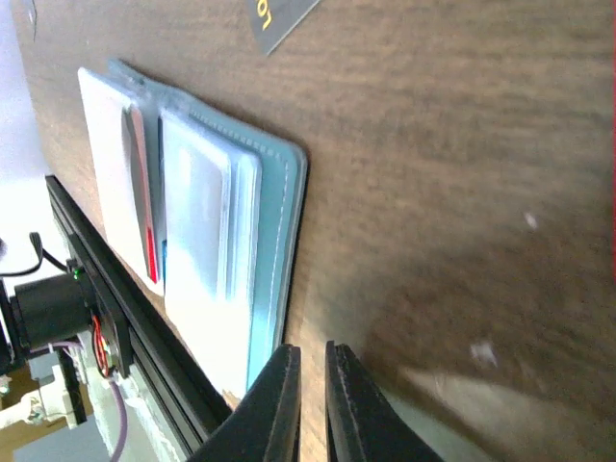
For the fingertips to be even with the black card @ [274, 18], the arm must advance three centimetres.
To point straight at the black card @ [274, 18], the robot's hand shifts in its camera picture up.
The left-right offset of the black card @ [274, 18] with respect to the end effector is one centimetre left.
